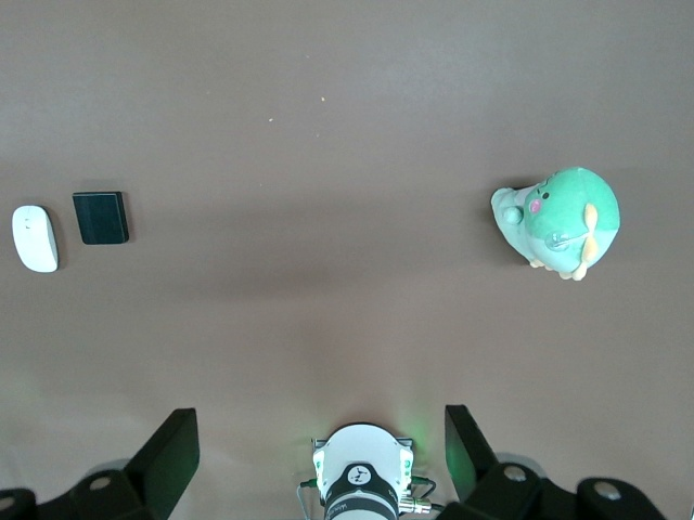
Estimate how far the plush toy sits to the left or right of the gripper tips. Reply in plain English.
Probably 9.9 inches to the right.
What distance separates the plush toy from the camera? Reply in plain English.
I'd estimate 18.6 inches.
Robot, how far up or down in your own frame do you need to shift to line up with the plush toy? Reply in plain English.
Approximately 2.7 inches up.
